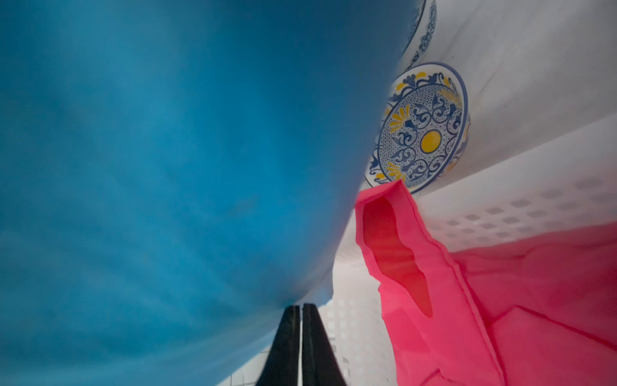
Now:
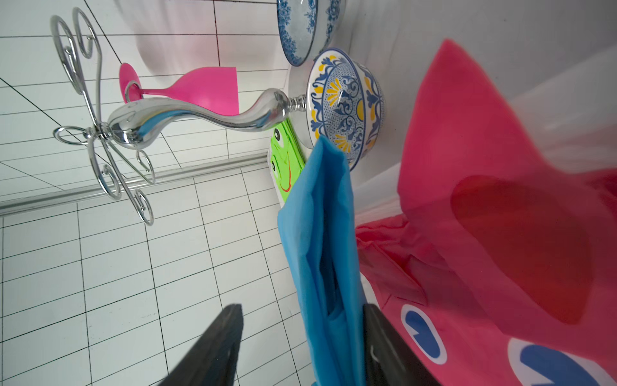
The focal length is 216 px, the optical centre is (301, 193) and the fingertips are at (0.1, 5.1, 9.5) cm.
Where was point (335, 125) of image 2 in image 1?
[390, 153]
